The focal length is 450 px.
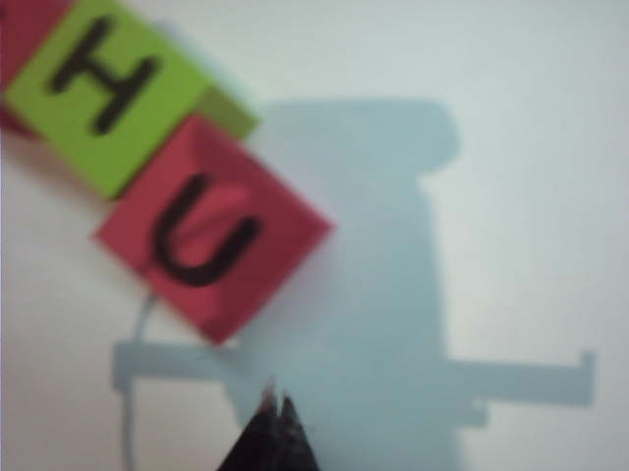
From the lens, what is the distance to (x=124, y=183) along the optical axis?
13.3cm

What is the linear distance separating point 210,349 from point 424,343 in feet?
0.275

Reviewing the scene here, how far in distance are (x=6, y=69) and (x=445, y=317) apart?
0.169m

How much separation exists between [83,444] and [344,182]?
0.153 meters

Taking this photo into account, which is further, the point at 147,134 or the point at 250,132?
the point at 250,132

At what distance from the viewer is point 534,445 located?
162 mm

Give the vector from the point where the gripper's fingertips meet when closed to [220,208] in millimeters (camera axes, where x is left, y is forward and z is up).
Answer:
(20, 33, 45)

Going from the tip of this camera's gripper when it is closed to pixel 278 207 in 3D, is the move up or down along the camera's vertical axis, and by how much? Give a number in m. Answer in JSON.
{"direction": "up", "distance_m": 0.045}

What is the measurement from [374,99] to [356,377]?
0.351ft

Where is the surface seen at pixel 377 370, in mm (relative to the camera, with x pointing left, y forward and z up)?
(-22, 170, -52)

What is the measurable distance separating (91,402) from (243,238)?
4.57 inches

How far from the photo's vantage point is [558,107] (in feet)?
0.537

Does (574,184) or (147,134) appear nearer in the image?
(147,134)

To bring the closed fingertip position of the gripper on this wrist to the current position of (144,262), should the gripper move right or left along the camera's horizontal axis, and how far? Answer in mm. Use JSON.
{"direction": "left", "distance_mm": 43}

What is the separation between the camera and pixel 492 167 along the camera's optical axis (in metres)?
0.166

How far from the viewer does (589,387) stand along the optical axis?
0.160 m

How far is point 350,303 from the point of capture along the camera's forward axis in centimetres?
17.2

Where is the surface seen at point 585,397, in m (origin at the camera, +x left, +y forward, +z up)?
(-0.095, 0.160, -0.059)

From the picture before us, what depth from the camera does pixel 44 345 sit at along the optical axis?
190 mm

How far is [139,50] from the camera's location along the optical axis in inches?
5.21

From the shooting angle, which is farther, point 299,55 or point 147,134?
point 299,55

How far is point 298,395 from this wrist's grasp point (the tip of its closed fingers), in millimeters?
83

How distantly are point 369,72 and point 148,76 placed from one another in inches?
3.23

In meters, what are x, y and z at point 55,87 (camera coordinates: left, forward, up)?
(0.080, 0.136, 0.044)

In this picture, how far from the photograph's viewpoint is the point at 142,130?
0.132 metres
